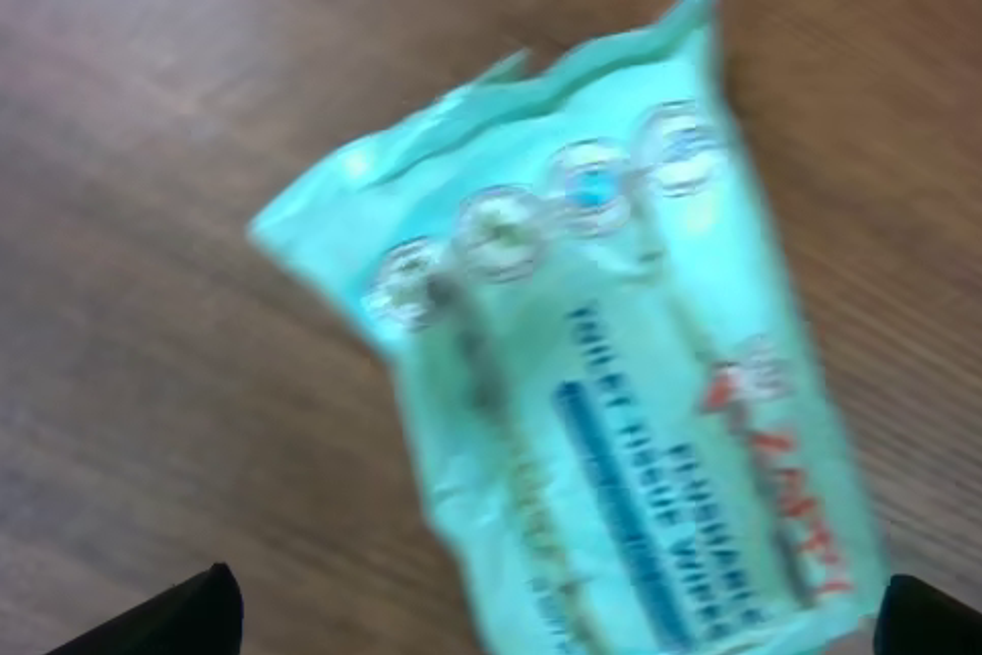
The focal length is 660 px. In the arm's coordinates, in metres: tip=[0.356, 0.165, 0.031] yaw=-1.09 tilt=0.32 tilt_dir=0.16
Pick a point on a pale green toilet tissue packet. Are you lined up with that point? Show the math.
Pale green toilet tissue packet: at (531, 236)
Where the gripper would land: (548, 559)
Offset right in the picture ≈ -0.003 m
Offset up in the picture ≈ 0.053 m
Picture right, in the arm's axes = (cos(yaw), sin(yaw)) = (cos(-1.09), sin(-1.09)) = (0.462, -0.887)
Picture up, in the arm's axes = (-sin(yaw), cos(yaw)) = (0.887, 0.462)
Move = offset right · picture right + offset up · picture up = -0.003 · (0.462, -0.887) + 0.053 · (0.887, 0.462) = (0.046, 0.027) m
New position = tip + move = (0.356, 0.165) + (0.046, 0.027) = (0.402, 0.192) m
Distance to move = √(0.046² + 0.027²) = 0.053 m
Lined up (within 0.02 m)? 0.053 ≥ 0.02, so no
